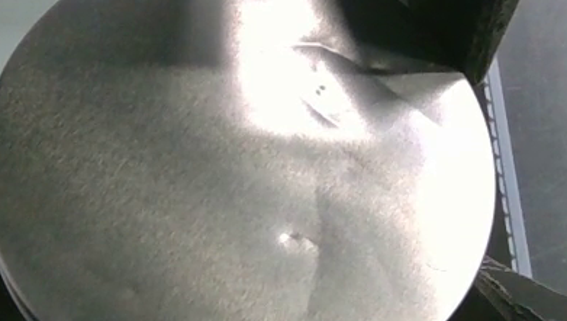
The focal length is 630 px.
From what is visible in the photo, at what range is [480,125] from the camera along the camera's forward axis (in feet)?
0.339

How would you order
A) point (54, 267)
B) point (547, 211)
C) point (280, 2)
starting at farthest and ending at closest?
point (547, 211)
point (280, 2)
point (54, 267)

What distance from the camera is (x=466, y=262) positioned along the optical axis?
0.308 feet

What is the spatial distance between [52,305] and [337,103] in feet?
0.172

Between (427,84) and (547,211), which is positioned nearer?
(427,84)

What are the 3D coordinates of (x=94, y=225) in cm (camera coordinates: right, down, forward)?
(-2.7, 0.9, 8.9)

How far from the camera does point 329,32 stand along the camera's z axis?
10.6cm

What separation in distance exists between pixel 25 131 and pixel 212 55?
32 millimetres

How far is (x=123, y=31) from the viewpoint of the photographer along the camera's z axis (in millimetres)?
102

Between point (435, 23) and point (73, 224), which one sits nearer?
point (73, 224)

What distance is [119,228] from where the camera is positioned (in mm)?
89

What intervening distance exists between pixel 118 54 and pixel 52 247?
33mm

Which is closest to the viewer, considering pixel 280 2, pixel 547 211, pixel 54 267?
pixel 54 267

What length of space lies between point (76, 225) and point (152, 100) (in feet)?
0.075

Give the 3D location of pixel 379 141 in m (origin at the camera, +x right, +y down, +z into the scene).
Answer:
(0.015, -0.003, 0.099)

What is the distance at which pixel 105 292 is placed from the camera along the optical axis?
8.5 cm

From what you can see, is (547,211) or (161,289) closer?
(161,289)

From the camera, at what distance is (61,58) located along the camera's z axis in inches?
3.87

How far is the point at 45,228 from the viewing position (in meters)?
0.088

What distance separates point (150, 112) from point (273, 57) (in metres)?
0.022

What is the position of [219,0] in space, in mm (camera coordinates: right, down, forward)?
(-11, -27, 106)

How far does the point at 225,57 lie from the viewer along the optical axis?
0.102 m
